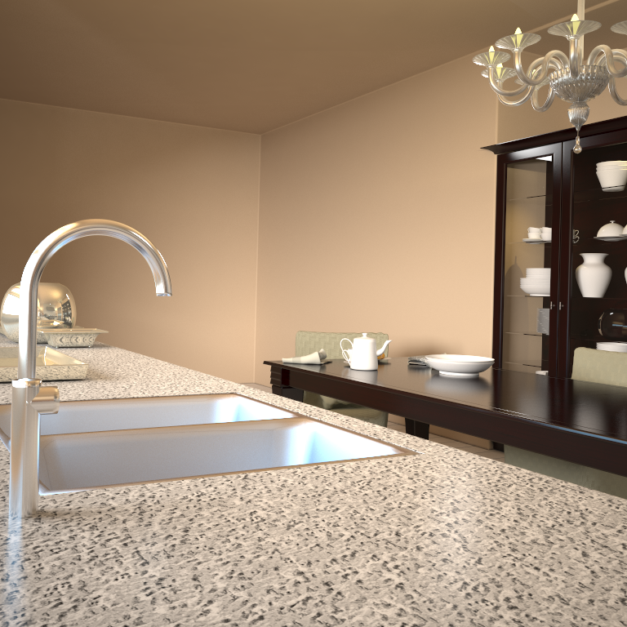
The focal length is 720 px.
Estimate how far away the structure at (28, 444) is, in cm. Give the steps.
Edge pixels: (36, 379), (29, 516)
Actual size ≈ 11.6 cm
Size in pixels = √((36 − 29)² + (516 − 379)²) = 137 px
Depth = focal length × actual size / size in pixels = 720 × 11.6 / 137 = 61.0 cm
